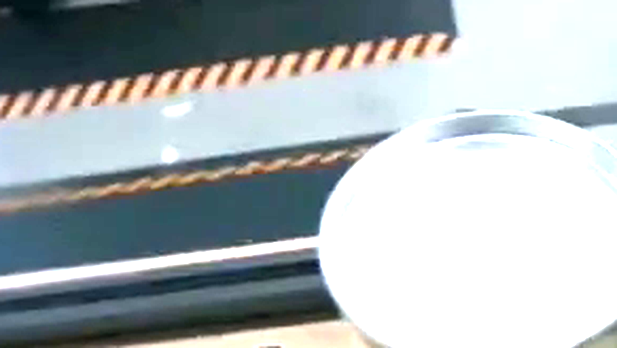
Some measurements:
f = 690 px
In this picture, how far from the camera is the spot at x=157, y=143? 1.76 m
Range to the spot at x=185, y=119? 1.80 m
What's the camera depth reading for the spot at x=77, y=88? 2.00 m
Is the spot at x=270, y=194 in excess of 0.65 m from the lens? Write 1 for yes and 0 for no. 1
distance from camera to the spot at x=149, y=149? 1.75 m
